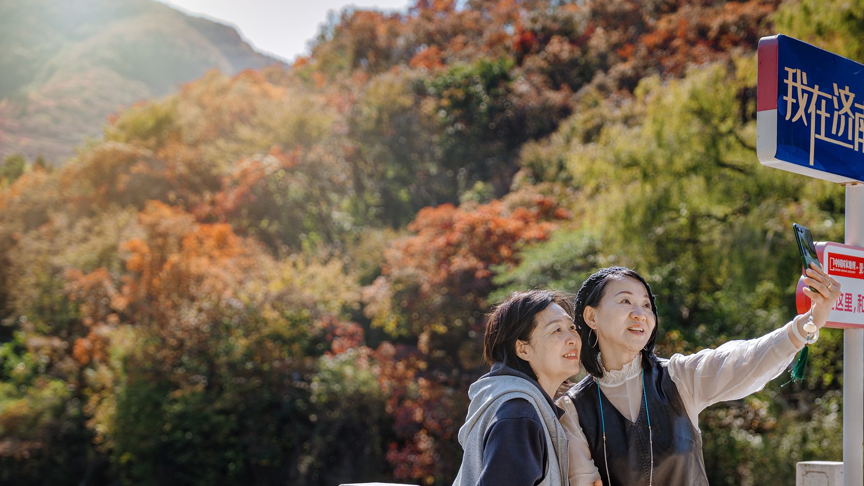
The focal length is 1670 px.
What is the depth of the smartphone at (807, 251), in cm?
368.8
